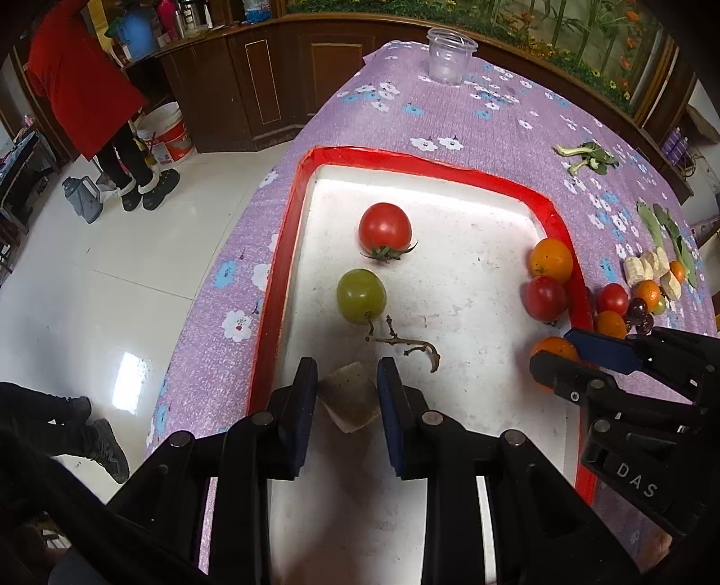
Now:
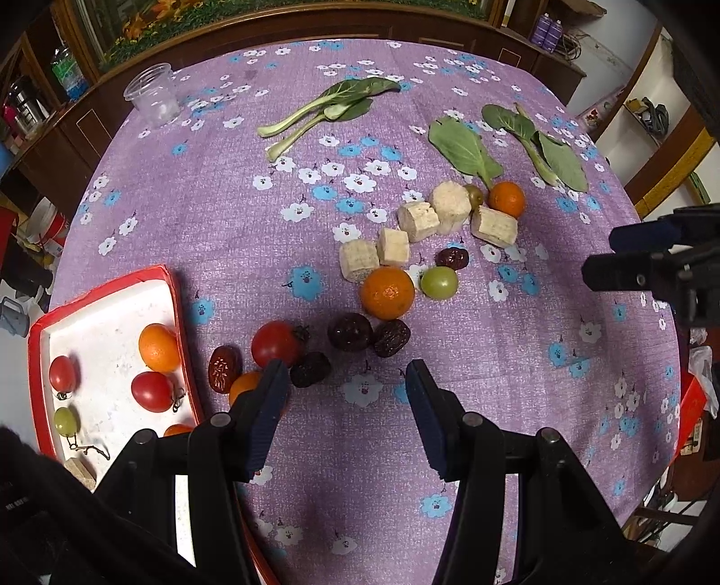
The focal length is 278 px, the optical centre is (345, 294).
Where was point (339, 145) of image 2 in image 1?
[602, 190]
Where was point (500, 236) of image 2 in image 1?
[675, 292]
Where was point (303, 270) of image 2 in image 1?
[607, 262]
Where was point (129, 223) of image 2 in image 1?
[452, 142]
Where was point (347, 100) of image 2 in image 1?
[596, 158]
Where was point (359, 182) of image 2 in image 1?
[619, 223]
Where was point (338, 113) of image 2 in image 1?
[595, 166]
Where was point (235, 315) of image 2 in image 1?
hidden
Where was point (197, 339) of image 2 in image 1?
hidden
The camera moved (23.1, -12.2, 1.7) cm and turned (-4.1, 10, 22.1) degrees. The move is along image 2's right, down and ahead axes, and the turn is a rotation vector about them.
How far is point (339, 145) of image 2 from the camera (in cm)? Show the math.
Match in image 1: (602, 190)
Lens distortion: too large to triangulate
Estimated depth: about 25.5 cm
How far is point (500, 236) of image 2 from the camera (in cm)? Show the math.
Match in image 1: (675, 292)
Lens distortion: too large to triangulate
Estimated depth: about 19.9 cm
